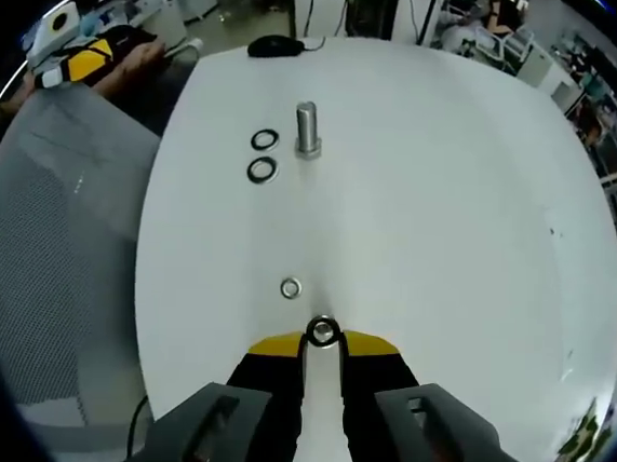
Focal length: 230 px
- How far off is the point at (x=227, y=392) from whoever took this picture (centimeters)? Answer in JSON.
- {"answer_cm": 5.4}
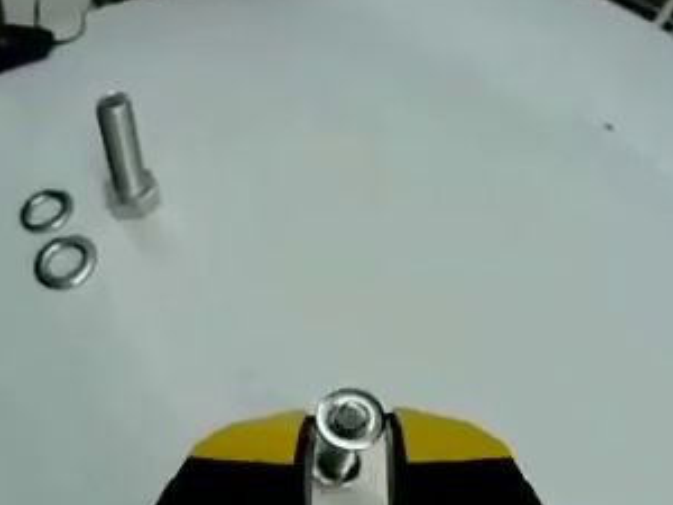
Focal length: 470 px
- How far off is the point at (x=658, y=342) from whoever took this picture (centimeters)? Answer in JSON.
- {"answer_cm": 22.6}
